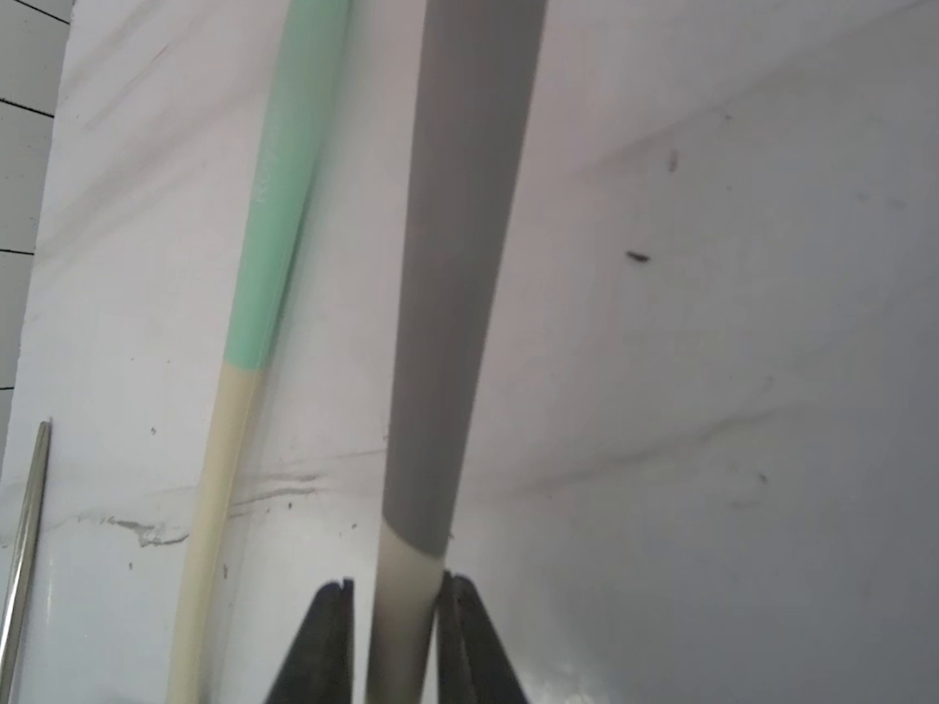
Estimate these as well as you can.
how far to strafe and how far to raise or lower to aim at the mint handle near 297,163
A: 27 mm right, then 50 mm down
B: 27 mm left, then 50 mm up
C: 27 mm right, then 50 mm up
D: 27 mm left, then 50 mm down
B: 27 mm left, then 50 mm up
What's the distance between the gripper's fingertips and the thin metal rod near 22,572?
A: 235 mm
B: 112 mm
A: 235 mm
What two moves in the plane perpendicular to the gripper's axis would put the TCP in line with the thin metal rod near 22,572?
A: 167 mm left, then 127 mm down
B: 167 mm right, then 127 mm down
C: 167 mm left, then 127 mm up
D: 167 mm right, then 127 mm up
A: 167 mm left, then 127 mm down
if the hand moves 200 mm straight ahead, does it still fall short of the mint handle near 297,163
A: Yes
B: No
B: No
